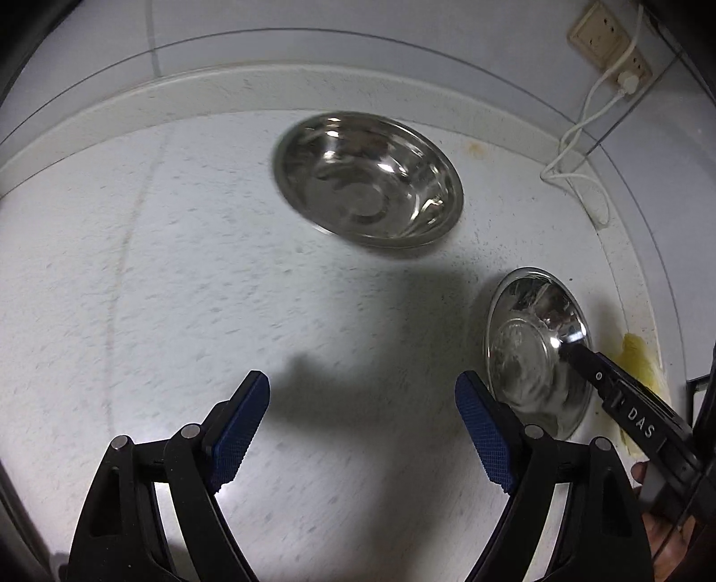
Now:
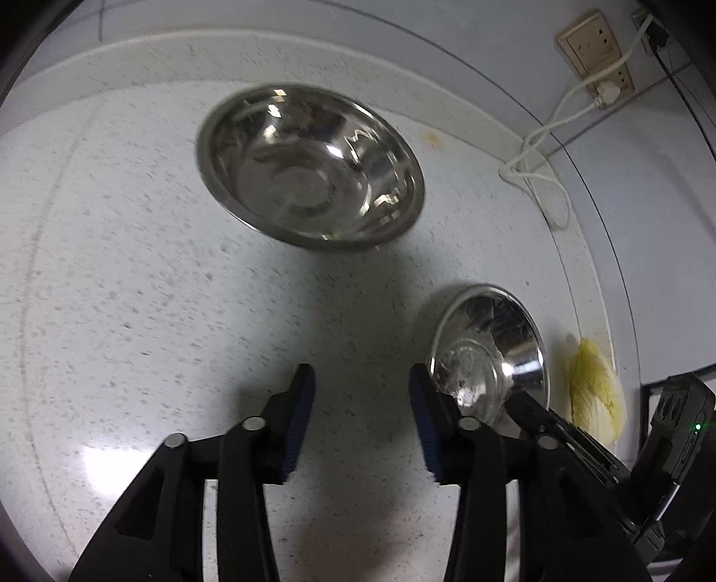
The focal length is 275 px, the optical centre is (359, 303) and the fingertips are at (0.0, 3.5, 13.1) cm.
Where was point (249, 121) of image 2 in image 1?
[311, 145]
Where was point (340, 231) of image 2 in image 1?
[396, 234]
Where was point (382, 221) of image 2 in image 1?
[430, 223]
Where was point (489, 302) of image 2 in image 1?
[533, 283]
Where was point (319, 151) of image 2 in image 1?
[372, 168]
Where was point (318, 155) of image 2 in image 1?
[372, 172]
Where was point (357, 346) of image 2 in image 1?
[411, 329]
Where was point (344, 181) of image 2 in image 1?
[396, 192]
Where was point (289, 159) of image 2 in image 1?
[348, 175]
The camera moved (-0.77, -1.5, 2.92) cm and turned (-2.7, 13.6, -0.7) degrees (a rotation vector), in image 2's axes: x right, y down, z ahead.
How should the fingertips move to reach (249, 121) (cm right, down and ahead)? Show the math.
Match in image 1: (311, 145)
Lens distortion: too large to triangulate
Depth ≈ 12.1 cm
Right of the camera ≈ -6.2 cm
Down from the camera ≈ -10.3 cm
From the fingertips = (right, down, depth) - fingertips = (-6.2, -10.3, 12.1) - (0.0, 3.5, 13.1) = (-6.2, -13.8, -1.0) cm
Between the fingers? no
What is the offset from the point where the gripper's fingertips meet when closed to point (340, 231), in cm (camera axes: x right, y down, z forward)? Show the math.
Match in image 1: (396, 234)
Lens distortion: small
With the camera's turn undone = (396, 234) rotated by (2.7, -13.6, 0.7) degrees = (331, 220)
Disparity in y = 220 - 231 = -11 px
Pixels from centre = 220 - 303 = -83 px
Depth = (focal length * move down - pixels from centre * move ahead) / disparity = (275 * (-1.5) - (-83) * 2.92) / (-11) = (-412.5 - (-242.36)) / (-11) = -170.14 / (-11) = 15.5 cm
Right of the camera = (x - centre x) * depth / focal length = (340 - 359) * 15.5 / 275 = -1.1 cm
Down from the camera = (y - centre y) * depth / focal length = (231 - 303) * 15.5 / 275 = -4.1 cm
From the fingertips = (right, down, depth) - fingertips = (-1.1, -4.1, 15.5) - (0.0, 3.5, 13.1) = (-1.1, -7.6, 2.4) cm
Between the fingers? no
